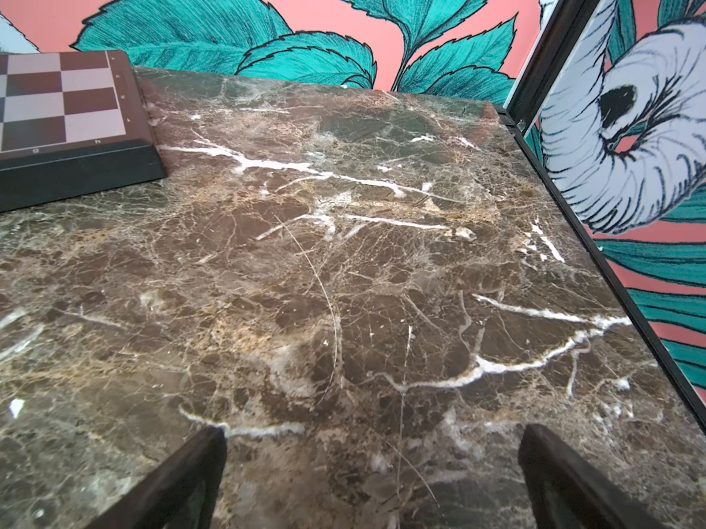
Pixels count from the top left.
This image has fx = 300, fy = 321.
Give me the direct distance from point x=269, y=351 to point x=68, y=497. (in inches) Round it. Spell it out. four inches
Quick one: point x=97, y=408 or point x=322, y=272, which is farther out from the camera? point x=322, y=272
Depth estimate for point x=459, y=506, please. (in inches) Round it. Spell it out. five inches
